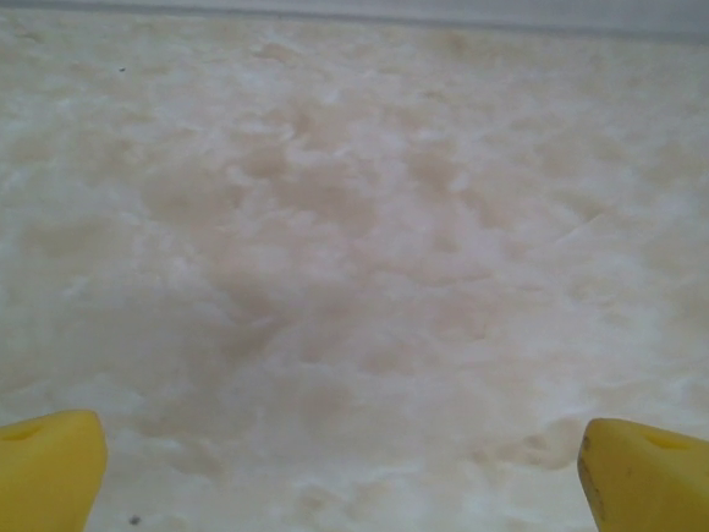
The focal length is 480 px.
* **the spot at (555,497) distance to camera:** 26.7 cm
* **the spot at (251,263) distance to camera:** 31.9 cm
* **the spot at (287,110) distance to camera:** 40.8 cm
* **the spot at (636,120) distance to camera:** 47.2 cm
